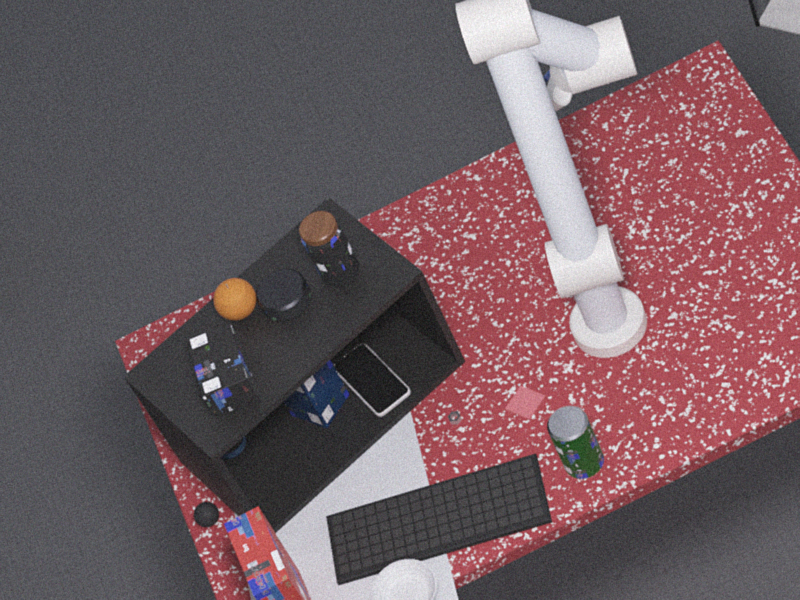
1. From the viewpoint of this shot, is the phone located at column 371, row 380 under 7 m away?
A) No
B) Yes
B
2. The jar located at column 329, row 249 to pixel column 164, row 227, how far?
A) 1.0 m
B) 1.8 m
B
3. quick q: pixel column 562, row 435 under 1.8 m from the cam?
A) No
B) Yes
A
